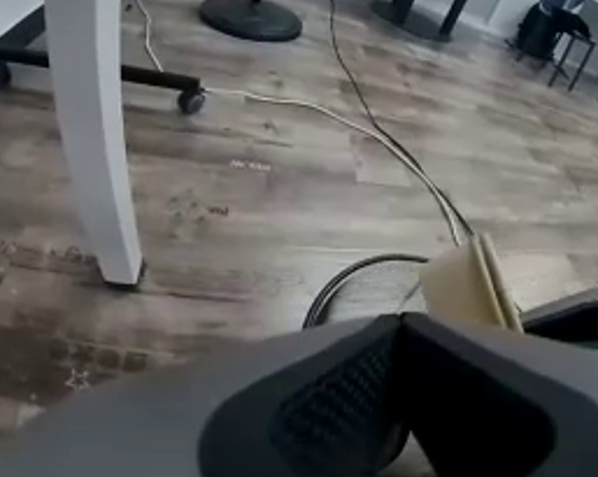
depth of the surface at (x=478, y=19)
2.265 m
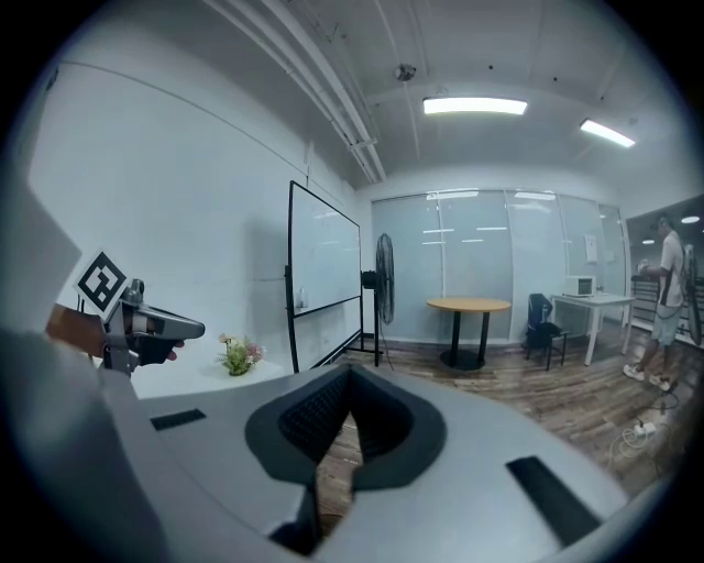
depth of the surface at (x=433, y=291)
2.465 m
